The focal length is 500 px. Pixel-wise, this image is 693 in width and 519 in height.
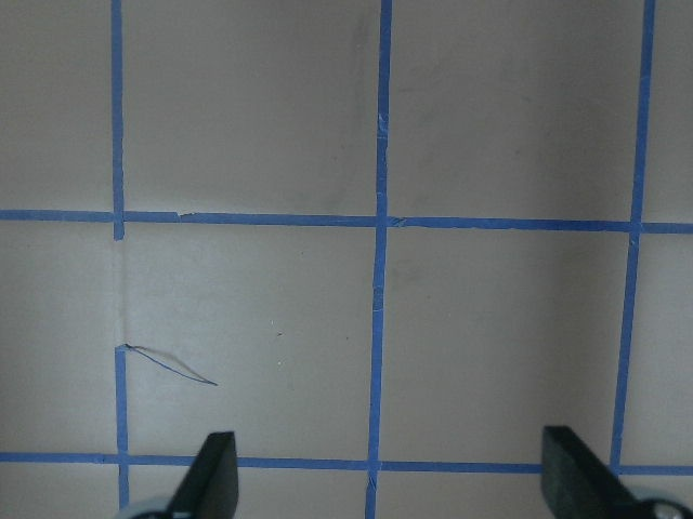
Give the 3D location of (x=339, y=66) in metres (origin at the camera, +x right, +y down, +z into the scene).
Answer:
(-0.008, -0.176, 0.458)

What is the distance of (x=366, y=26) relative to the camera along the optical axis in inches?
17.89

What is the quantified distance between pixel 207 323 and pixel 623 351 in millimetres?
401

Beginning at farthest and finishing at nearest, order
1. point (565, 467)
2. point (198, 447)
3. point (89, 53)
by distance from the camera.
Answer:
point (198, 447), point (89, 53), point (565, 467)

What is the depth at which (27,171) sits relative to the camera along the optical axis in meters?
0.468

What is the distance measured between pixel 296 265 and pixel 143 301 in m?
0.150

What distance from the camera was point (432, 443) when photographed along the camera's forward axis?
0.494 metres

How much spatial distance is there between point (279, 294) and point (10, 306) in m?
0.260

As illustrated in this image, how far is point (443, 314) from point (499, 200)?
119mm

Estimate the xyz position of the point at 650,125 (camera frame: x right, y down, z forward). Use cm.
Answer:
(27.8, -12.4, 46.3)

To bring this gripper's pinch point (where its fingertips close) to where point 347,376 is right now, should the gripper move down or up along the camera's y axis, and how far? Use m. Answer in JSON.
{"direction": "down", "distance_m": 0.056}

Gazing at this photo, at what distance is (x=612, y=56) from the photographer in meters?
0.457

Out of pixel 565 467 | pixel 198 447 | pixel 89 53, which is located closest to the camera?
pixel 565 467

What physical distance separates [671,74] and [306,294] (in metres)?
0.393

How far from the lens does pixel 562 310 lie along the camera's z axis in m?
0.481

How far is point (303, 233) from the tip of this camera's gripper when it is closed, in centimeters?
32.9

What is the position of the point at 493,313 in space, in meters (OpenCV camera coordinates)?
(0.138, 0.051, 0.481)

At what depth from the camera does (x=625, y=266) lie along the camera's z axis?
1.563 ft

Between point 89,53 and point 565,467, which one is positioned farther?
point 89,53

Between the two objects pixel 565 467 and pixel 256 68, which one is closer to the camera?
pixel 565 467

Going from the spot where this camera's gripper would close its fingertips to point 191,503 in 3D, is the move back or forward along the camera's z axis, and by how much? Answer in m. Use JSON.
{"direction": "back", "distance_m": 0.050}

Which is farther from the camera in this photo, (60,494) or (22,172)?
(60,494)

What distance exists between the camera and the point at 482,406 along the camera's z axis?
49.0 cm

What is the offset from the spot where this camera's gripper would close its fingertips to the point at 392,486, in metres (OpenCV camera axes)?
(0.032, 0.167, 0.338)

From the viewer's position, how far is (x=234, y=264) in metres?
0.477

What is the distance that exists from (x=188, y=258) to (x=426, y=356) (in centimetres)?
24.4

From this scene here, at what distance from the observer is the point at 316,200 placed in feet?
1.544
